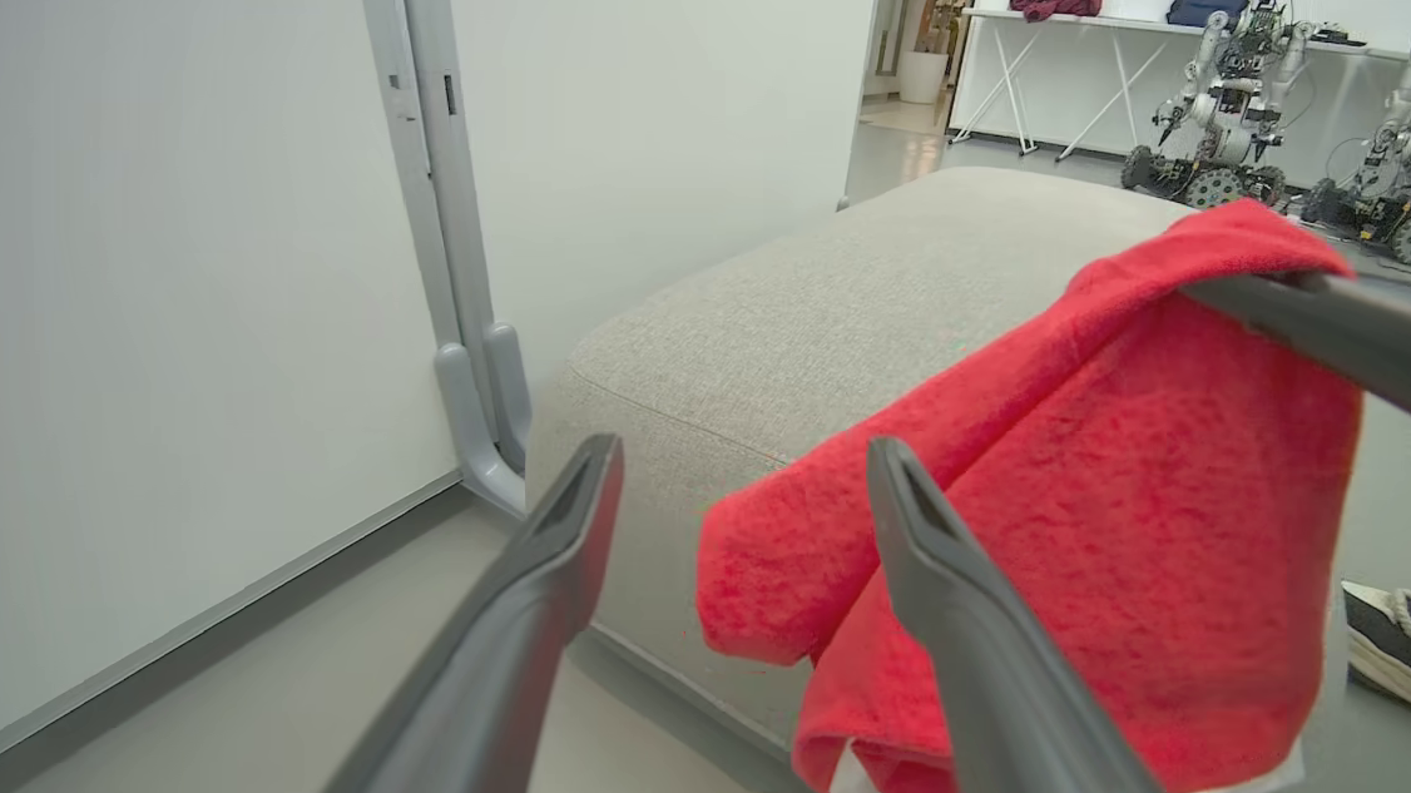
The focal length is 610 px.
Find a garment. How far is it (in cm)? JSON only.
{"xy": [1129, 439], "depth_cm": 14.4}
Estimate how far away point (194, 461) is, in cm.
49.8
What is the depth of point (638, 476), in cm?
42.1
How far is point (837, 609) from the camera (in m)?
0.19
